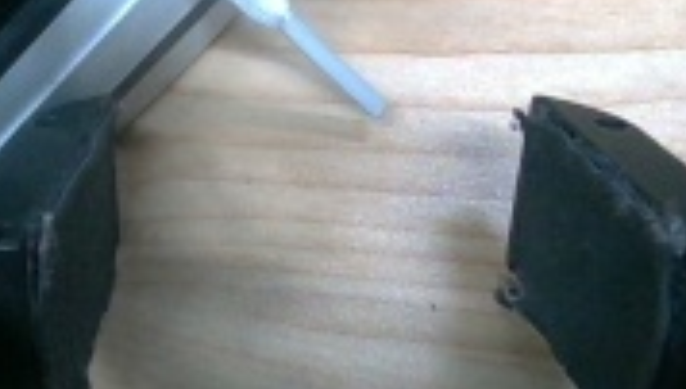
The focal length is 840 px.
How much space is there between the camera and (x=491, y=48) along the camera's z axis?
0.421 feet

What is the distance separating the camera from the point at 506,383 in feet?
0.35

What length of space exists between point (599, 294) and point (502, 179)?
0.128 ft

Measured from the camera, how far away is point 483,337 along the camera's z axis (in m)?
0.11

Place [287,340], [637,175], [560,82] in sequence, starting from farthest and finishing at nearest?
[560,82], [287,340], [637,175]

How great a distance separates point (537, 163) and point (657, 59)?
4.9cm

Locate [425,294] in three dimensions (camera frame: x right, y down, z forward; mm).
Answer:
(10, 13, 111)

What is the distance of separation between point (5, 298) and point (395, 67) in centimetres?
7.6

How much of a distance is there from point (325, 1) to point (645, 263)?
0.232 ft

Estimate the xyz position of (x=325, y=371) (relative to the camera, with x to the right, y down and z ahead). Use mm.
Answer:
(-2, 22, 105)

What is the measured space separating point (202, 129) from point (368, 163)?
0.02m

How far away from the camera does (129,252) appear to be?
0.11 meters

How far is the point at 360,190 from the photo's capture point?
11.6 centimetres

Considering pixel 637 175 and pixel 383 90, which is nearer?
pixel 637 175

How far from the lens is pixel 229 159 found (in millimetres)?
116

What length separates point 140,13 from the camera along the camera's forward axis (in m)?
0.10

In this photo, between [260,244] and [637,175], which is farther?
[260,244]

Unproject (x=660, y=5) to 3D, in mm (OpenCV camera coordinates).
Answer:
(49, -30, 135)

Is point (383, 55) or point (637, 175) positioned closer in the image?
point (637, 175)

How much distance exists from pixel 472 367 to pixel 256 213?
0.03 m

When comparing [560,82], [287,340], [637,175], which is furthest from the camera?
[560,82]

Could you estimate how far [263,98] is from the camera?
0.12m

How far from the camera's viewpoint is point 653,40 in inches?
5.21
